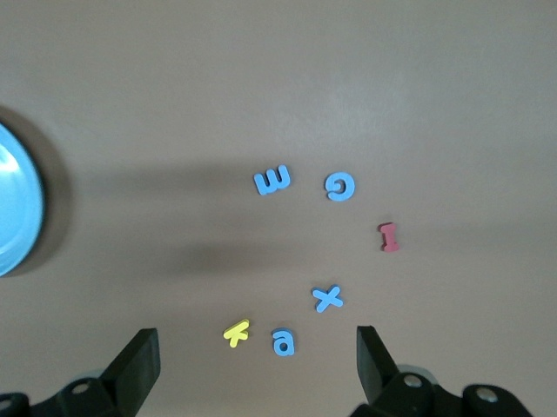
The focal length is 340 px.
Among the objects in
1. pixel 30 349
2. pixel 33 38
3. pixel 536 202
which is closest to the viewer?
pixel 33 38

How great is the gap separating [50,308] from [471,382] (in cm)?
52.2

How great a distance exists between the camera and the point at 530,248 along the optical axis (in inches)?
15.18

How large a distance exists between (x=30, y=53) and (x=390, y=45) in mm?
371

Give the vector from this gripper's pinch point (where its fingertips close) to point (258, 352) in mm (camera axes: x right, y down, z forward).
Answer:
(-15, 113, 244)

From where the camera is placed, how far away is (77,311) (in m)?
0.396

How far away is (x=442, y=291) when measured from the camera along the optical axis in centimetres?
39.5

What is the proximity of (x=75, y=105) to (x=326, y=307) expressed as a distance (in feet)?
1.172

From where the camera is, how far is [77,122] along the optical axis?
1.172ft

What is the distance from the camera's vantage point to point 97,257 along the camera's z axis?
1.261 ft

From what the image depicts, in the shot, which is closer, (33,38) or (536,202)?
(33,38)

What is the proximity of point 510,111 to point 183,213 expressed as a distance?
1.221 ft

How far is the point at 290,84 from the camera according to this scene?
0.352 meters

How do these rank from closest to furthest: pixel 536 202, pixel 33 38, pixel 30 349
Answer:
pixel 33 38 → pixel 536 202 → pixel 30 349

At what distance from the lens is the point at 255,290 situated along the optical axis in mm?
393

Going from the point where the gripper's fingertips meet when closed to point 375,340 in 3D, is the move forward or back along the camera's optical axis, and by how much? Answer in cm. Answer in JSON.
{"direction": "back", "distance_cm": 3.2}

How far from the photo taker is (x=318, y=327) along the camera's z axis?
15.82 inches

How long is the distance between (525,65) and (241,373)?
471 mm

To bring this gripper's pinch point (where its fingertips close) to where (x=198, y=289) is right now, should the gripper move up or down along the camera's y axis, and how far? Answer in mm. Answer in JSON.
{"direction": "down", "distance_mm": 34}

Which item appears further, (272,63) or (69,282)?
(69,282)

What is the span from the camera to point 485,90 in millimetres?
354

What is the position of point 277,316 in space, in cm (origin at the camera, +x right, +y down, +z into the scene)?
(-0.4, 12.7, 39.9)

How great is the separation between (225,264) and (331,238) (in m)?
0.124

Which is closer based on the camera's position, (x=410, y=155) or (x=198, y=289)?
(x=410, y=155)

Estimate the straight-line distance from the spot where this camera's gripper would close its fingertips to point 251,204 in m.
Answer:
0.222

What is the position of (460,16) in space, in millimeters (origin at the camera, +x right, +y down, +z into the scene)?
(184, -198, 340)

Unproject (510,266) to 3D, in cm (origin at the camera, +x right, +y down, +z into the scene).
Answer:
(26.9, 6.6, 38.9)
